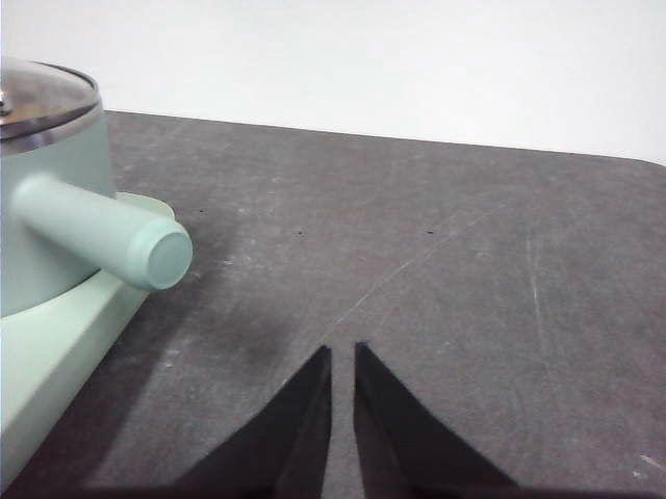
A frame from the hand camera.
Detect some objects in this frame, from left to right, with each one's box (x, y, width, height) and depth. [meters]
1. mint green cooking pot: [0, 58, 193, 259]; 0.206 m
2. mint green stove: [0, 58, 193, 433]; 0.208 m

